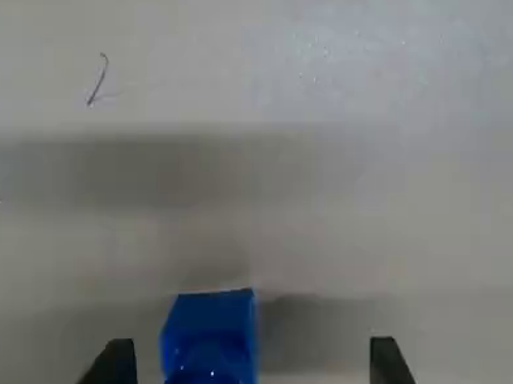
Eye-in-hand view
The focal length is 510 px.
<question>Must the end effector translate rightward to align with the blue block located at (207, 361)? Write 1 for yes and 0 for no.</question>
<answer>0</answer>
